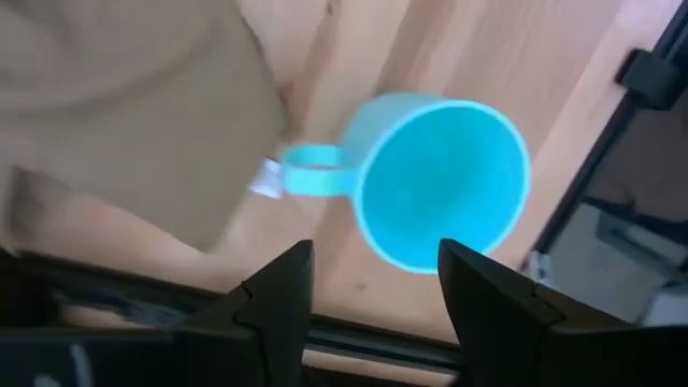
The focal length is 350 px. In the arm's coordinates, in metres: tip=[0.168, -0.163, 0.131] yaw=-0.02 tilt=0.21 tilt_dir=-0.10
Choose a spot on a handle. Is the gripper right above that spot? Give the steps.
Handle: at (312, 181)
Spot straight below the gripper: (341, 191)
Gap right in the image ≈ -0.013 m
Gap up in the image ≈ 0.006 m
Image right, in the arm's axes = (cos(yaw), sin(yaw)) = (cos(-0.02), sin(-0.02)) = (1.000, -0.020)
Image up, in the arm's axes = (-sin(yaw), cos(yaw)) = (0.020, 1.000)
Move = gap right * image right + gap up * image up = -0.013 * (1.000, -0.020) + 0.006 * (0.020, 1.000) = (-0.013, 0.006) m
New position = tip + move = (0.168, -0.163) + (-0.013, 0.006) = (0.155, -0.157) m
Length of the move = sqrt((-0.013)^2 + 0.006^2) = 0.014 m
Lined up (within 0.02 m)? 0.014 < 0.02, so yes
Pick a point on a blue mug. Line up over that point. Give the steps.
Blue mug: at (464, 160)
Spot straight below the gripper: (341, 191)
Gap right in the image ≈ 0.080 m
Gap up in the image ≈ 0.003 m
Image right, in the arm's axes = (cos(yaw), sin(yaw)) = (cos(-0.02), sin(-0.02)) = (1.000, -0.020)
Image up, in the arm's axes = (-sin(yaw), cos(yaw)) = (0.020, 1.000)
Move = gap right * image right + gap up * image up = 0.080 * (1.000, -0.020) + 0.003 * (0.020, 1.000) = (0.080, 0.001) m
New position = tip + move = (0.168, -0.163) + (0.080, 0.001) = (0.248, -0.162) m
Length of the move = sqrt(0.080^2 + 0.001^2) = 0.080 m
Lined up before the move (within 0.02 m)? 0.080 >= 0.02, so no
